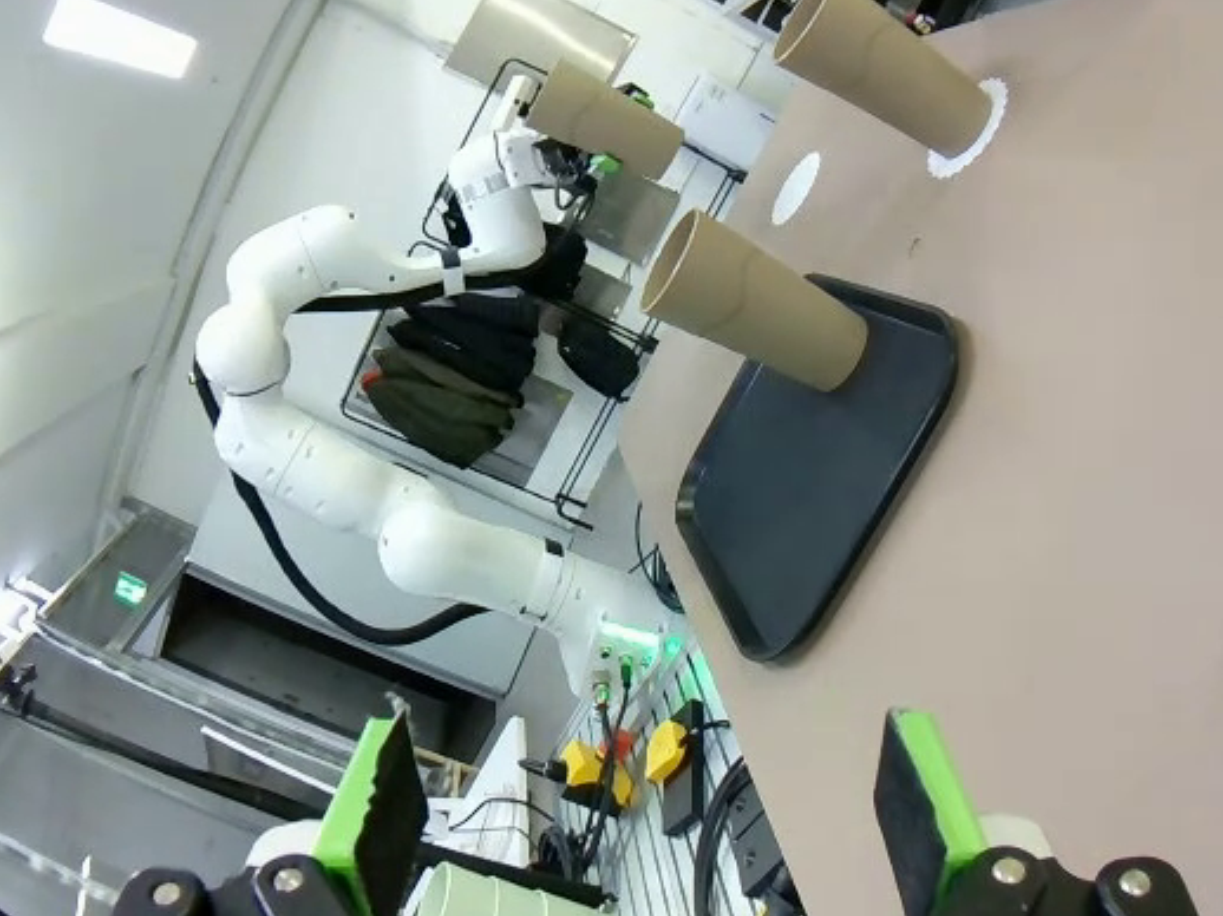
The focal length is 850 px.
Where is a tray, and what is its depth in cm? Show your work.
Position in the image: (799, 468)
Endpoints: (719, 607), (898, 299)
Apparent span = √((898 - 719)² + (607 - 299)²) = 356 px
Real span ≈ 26.6 cm
Depth = focal length × real span / apparent span = 850 × 26.6 / 356 = 63.5 cm
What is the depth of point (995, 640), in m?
0.375
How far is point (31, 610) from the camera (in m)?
3.194
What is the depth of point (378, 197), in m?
3.978
